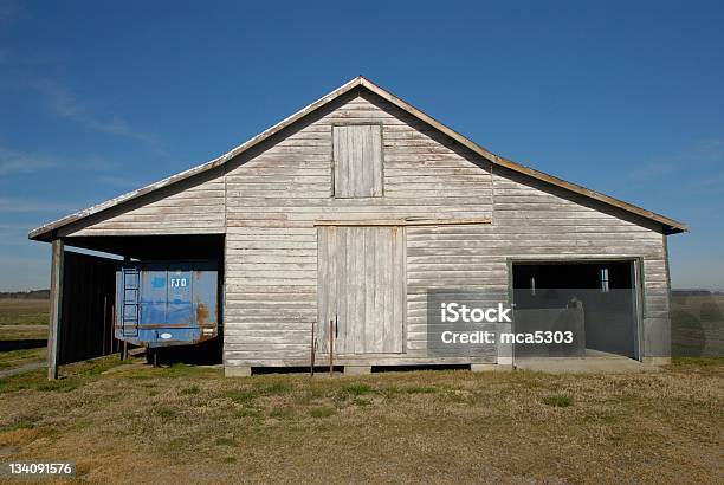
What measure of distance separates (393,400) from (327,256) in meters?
4.53

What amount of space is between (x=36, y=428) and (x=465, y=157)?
10.7 m

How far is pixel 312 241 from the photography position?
45.4 ft

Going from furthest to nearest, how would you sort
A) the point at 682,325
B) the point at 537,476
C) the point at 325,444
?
the point at 682,325 → the point at 325,444 → the point at 537,476

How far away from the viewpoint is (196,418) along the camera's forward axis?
923 centimetres

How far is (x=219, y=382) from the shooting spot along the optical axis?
42.1ft

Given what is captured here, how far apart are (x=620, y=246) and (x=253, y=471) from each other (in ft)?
36.8

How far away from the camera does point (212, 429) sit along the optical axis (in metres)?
8.46

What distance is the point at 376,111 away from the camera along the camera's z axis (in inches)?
562

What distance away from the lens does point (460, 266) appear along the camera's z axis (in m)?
14.0

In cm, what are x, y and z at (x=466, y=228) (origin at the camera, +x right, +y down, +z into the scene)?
(262, -34, 1405)

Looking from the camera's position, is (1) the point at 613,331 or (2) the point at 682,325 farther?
(2) the point at 682,325

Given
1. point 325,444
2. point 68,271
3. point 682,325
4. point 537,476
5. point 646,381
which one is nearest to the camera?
point 537,476

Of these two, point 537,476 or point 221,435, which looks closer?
point 537,476

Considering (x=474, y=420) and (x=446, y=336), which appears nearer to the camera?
(x=474, y=420)

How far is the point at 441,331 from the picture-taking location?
13852 mm

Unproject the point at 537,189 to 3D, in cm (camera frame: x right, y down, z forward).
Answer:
(444, -133, 1417)

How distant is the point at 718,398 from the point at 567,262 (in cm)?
477

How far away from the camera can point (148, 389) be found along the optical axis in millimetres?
12117

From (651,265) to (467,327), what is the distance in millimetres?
4930

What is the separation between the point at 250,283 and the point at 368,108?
5309mm

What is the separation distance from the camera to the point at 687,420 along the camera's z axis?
8.69 m

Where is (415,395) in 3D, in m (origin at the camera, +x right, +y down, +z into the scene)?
(1.04, 2.95, 10.82)
